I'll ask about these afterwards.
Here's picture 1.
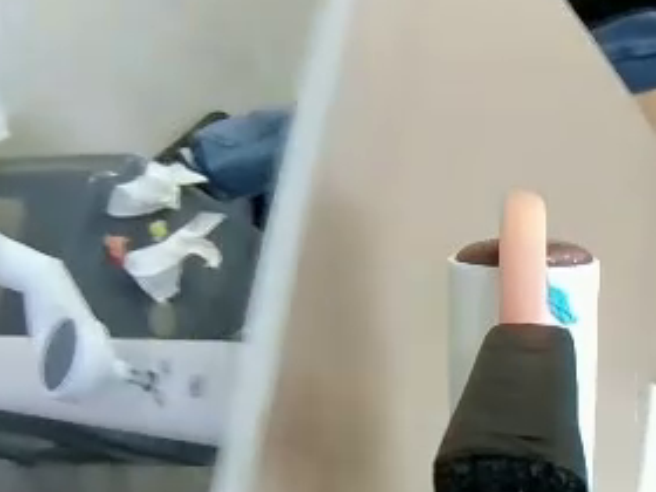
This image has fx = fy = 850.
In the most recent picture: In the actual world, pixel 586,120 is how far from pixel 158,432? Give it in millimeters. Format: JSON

{"value_mm": 282}

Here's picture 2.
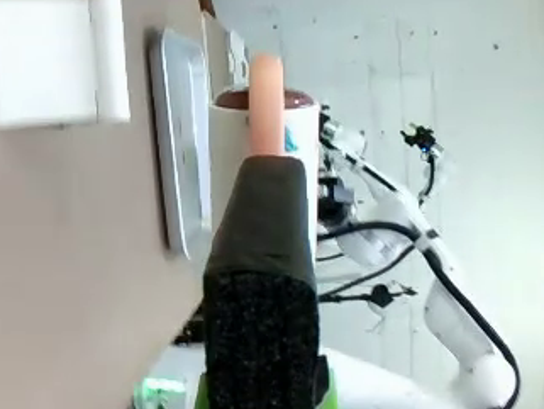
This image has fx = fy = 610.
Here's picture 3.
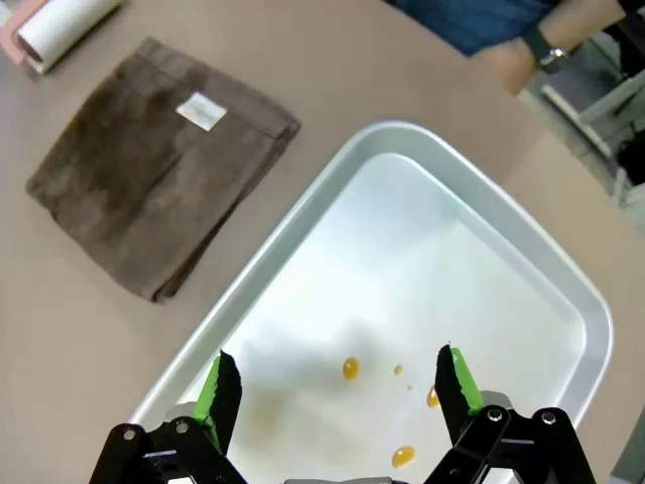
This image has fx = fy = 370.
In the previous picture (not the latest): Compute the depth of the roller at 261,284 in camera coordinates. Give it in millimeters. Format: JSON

{"value_mm": 99}

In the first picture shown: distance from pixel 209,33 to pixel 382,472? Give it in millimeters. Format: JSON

{"value_mm": 1206}

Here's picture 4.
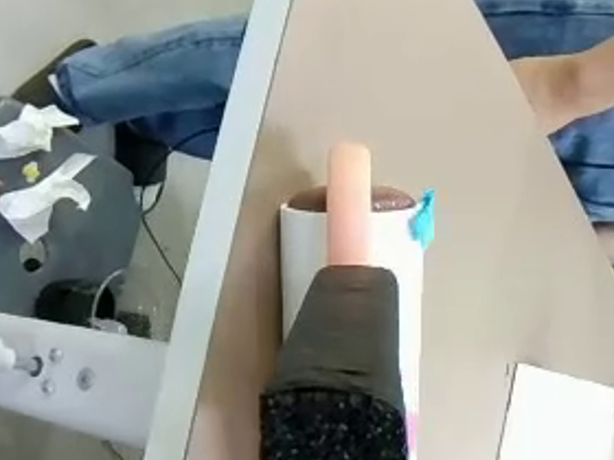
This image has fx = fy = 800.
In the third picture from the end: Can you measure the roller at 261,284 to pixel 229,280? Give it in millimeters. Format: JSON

{"value_mm": 5}

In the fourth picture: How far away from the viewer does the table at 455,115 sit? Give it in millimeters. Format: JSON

{"value_mm": 394}

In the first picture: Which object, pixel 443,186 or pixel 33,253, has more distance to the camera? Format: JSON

{"value": "pixel 33,253"}

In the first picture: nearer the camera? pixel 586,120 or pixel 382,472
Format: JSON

{"value": "pixel 382,472"}

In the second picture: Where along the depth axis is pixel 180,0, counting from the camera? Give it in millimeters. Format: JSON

{"value_mm": 1095}

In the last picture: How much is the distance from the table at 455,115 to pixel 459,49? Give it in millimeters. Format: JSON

{"value_mm": 35}

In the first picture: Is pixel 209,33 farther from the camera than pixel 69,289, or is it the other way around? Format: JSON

{"value": "pixel 209,33"}

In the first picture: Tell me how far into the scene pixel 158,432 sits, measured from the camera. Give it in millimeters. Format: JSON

{"value_mm": 422}

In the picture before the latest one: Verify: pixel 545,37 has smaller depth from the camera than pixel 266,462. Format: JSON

{"value": false}

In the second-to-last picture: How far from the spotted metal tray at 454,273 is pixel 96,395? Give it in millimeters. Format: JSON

{"value_mm": 277}

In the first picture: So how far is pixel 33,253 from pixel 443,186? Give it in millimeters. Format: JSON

{"value_mm": 219}

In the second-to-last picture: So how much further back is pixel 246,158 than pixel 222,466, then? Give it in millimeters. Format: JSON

{"value_mm": 168}

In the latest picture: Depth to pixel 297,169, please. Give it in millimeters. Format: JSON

{"value_mm": 274}

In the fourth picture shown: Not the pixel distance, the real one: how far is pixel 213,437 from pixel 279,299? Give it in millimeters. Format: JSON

{"value_mm": 53}

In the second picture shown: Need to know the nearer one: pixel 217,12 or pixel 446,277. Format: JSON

{"value": "pixel 446,277"}

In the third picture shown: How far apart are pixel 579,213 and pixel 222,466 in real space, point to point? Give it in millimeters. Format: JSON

{"value_mm": 360}

